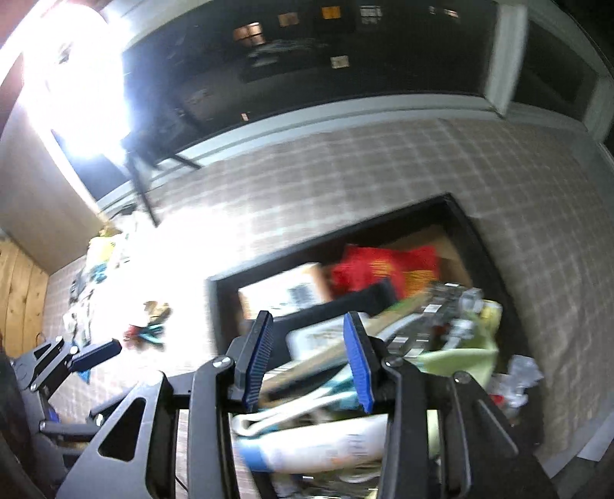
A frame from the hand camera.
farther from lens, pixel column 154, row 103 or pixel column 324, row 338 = pixel column 154, row 103
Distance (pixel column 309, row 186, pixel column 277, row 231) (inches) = 3.4
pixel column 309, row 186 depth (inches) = 13.7
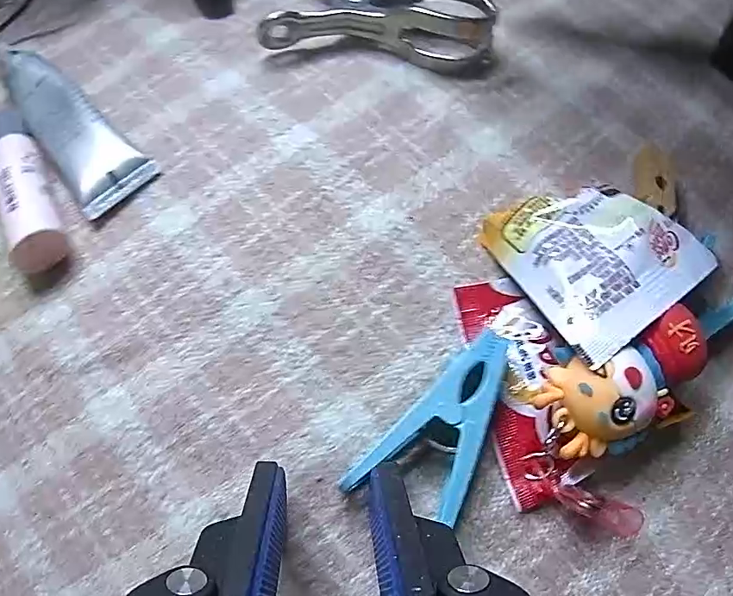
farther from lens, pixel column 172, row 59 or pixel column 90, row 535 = pixel column 172, row 59
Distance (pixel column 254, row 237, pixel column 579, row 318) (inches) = 3.6
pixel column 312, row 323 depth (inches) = 5.6
